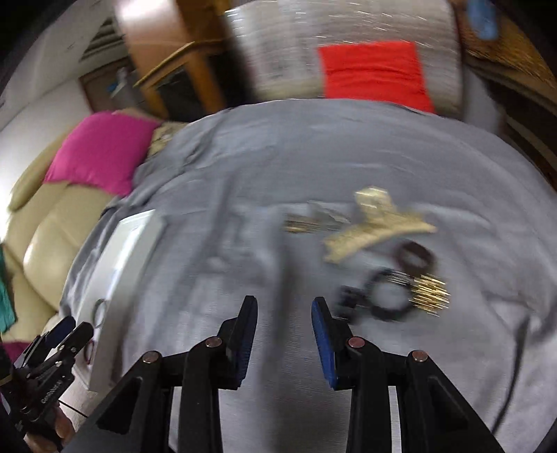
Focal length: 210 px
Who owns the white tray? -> Can't tell from the photo.
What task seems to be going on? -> Possibly sorting small accessories into a container.
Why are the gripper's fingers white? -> They aren't; they're black.
Depth reading at the grey cloth at (314, 156), in m? -> ~0.404 metres
